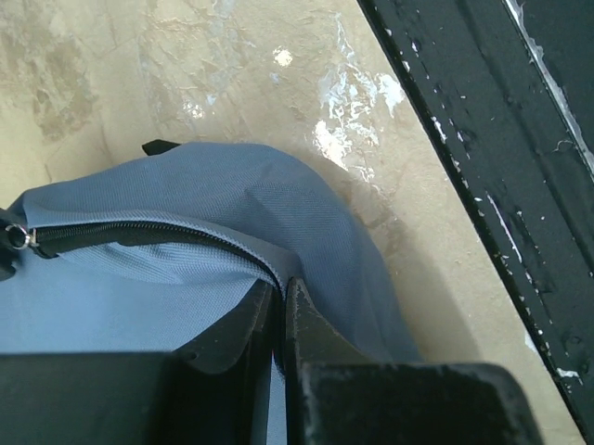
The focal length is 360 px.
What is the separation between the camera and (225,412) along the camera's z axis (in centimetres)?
5.3

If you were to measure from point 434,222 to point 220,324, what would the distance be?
177 mm

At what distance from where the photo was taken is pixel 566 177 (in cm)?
20.1

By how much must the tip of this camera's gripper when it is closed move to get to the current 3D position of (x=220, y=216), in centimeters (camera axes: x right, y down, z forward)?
(-2.9, -2.8, 1.5)

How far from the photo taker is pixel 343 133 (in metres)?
0.243

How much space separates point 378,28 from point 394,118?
0.185 feet

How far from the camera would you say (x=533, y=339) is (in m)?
0.223

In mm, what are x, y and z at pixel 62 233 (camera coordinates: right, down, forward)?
(-108, 3, 161)

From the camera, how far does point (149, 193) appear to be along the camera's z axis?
17.0cm

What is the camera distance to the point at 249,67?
25.8 cm

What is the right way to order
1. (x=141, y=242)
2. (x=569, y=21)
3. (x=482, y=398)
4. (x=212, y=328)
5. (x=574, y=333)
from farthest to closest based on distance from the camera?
(x=574, y=333), (x=569, y=21), (x=141, y=242), (x=212, y=328), (x=482, y=398)

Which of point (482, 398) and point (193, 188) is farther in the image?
point (193, 188)

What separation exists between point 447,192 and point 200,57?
0.665 ft

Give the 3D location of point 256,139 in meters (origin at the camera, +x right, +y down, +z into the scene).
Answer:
(-0.034, -0.063, 0.265)

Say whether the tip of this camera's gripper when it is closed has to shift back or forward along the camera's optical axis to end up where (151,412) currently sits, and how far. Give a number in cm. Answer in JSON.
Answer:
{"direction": "back", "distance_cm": 11.5}

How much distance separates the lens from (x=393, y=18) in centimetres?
21.9

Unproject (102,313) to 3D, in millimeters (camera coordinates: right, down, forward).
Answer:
(-95, 42, 169)

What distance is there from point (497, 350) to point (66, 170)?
0.384 metres

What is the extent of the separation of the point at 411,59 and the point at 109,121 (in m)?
0.248

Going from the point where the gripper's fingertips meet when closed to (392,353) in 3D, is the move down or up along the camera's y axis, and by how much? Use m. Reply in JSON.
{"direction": "down", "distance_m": 0.055}

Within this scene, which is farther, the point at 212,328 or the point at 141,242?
the point at 141,242

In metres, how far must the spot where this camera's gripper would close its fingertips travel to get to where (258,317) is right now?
0.049

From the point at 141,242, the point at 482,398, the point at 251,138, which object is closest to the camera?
the point at 482,398

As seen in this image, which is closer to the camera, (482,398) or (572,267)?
(482,398)

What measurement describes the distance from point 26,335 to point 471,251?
0.832 ft

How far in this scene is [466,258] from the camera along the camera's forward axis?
0.230m

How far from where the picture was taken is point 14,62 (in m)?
0.333
